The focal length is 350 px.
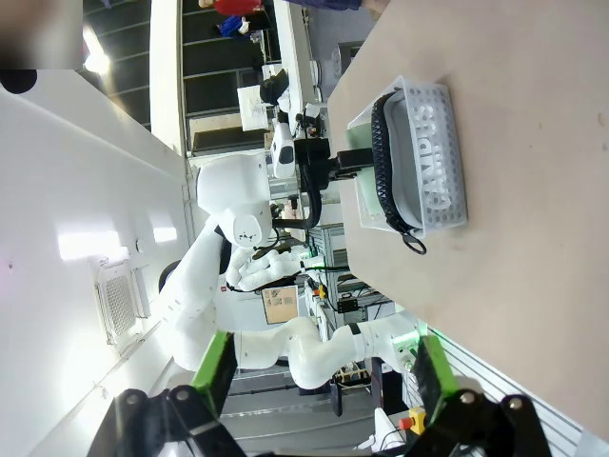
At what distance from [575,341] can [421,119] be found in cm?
32.6

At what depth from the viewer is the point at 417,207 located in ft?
1.430

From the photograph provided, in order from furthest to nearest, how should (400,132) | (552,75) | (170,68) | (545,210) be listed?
(170,68) → (400,132) → (545,210) → (552,75)

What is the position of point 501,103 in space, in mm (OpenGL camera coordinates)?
(228, 153, -322)

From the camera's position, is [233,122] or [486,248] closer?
[486,248]

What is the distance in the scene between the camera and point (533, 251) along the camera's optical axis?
336mm

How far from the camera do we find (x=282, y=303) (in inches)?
117.58

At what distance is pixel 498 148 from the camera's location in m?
0.357

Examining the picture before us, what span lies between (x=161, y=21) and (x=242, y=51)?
4.598 ft

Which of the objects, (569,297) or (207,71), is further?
(207,71)

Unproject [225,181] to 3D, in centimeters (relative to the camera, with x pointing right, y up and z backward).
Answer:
(-11.3, 9.1, -53.0)

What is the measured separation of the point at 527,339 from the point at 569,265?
0.432 ft

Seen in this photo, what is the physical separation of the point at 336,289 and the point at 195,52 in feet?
14.693

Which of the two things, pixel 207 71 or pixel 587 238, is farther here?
pixel 207 71

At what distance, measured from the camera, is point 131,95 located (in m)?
4.560

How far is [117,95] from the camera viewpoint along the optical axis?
4522mm

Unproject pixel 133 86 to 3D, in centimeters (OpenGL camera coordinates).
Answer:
(-251.0, 233.8, -452.3)

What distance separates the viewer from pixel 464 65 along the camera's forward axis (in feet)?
1.208

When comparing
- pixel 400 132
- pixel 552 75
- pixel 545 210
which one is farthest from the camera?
pixel 400 132

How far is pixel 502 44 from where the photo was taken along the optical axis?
281 mm

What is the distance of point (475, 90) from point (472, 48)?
0.182 ft

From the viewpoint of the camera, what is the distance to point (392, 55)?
1.927 ft

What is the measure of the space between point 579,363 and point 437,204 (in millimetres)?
267
